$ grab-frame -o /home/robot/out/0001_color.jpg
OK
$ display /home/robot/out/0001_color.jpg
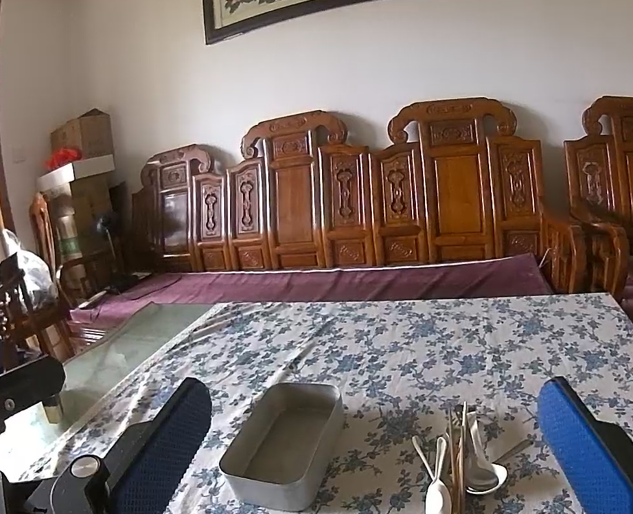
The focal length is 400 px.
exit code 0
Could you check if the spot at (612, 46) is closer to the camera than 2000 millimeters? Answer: Yes
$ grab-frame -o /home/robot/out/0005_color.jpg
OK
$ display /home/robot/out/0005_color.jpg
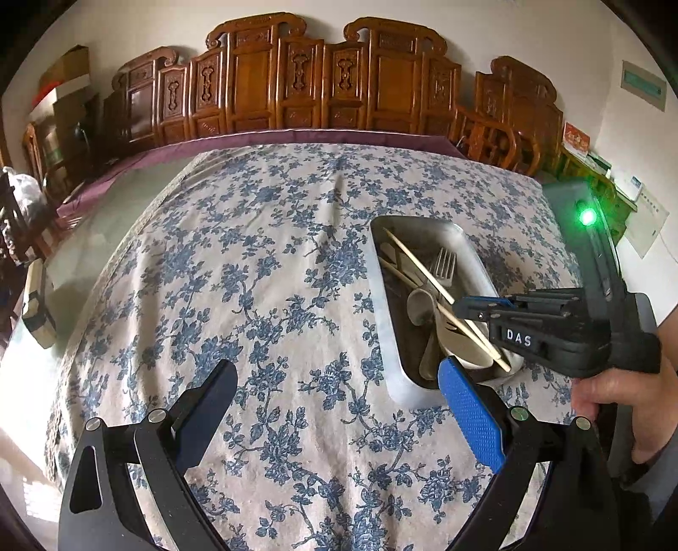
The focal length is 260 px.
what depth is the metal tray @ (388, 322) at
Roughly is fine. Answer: 206 millimeters
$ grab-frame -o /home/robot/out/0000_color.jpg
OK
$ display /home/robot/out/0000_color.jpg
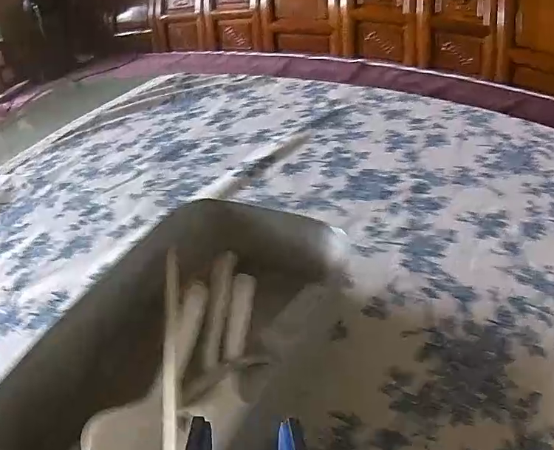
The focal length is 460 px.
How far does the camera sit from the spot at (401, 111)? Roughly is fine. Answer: 564 millimeters
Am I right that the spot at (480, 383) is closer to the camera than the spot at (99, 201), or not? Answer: Yes
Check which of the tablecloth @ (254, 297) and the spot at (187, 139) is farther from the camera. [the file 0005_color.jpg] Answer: The spot at (187, 139)
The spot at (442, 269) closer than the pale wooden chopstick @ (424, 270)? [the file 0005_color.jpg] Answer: No
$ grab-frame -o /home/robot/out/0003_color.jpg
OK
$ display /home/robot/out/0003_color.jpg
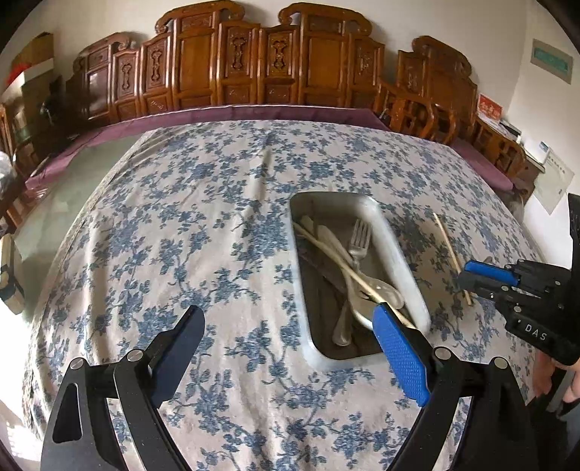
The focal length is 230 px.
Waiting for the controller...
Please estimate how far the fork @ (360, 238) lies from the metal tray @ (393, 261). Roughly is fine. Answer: 67 millimeters
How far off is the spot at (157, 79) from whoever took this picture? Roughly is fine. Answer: 943 millimeters
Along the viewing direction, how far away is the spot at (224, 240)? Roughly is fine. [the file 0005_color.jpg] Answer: 340 millimeters
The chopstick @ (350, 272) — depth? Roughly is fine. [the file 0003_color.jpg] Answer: 246 millimeters
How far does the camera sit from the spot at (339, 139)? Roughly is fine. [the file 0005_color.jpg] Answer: 964 millimeters
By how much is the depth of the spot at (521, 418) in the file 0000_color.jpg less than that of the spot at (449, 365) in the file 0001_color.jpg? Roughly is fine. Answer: 456 millimeters
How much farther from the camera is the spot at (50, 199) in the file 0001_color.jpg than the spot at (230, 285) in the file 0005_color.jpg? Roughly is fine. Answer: 1581 millimeters
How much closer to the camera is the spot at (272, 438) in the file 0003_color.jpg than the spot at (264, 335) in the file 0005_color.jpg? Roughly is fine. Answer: 100 millimeters
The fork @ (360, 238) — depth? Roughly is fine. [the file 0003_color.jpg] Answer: 310 millimeters
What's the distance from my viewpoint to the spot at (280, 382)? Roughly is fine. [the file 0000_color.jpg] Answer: 229 millimeters
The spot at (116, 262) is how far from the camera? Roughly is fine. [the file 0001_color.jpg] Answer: 1932 millimeters
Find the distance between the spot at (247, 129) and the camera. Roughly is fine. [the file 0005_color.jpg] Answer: 1081 millimeters
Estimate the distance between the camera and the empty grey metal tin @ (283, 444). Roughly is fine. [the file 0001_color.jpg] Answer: 544 millimeters
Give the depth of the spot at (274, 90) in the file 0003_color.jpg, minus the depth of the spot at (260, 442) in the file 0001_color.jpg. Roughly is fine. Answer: 529 millimeters
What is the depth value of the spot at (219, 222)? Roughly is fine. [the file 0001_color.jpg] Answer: 1926 millimeters
